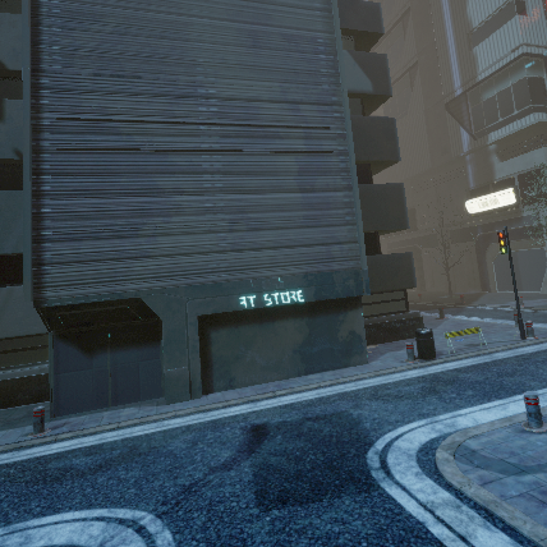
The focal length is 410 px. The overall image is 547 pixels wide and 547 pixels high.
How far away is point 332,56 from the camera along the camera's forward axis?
1302cm

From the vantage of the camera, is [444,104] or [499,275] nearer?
[499,275]

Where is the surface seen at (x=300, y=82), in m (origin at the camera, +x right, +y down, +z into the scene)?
(0.92, -6.31, 12.71)

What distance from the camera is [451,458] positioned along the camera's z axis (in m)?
6.55

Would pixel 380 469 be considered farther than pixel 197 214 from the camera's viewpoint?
No

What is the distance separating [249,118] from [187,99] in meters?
1.90

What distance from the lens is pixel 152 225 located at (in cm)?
1155

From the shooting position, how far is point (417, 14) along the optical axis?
120 feet

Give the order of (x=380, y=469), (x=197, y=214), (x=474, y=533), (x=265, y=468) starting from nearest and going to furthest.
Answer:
(x=474, y=533) → (x=380, y=469) → (x=265, y=468) → (x=197, y=214)

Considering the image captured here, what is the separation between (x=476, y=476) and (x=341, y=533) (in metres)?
2.21

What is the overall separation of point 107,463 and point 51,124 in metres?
8.33

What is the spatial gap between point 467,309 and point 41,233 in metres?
22.0

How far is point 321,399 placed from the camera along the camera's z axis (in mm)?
10447

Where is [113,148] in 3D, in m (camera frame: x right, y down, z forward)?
(-4.35, -3.49, 11.36)

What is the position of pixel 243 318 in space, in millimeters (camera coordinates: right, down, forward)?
(-804, 1233, 12354)

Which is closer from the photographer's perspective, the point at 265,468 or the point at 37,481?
the point at 265,468

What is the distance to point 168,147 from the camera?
38.3ft

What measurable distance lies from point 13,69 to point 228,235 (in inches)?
362

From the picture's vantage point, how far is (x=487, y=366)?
11.5m

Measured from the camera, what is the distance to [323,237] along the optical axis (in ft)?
41.9

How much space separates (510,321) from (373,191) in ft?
29.3

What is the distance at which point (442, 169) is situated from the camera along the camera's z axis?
123ft

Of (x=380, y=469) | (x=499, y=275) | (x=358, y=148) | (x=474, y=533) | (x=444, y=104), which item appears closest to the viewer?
(x=474, y=533)
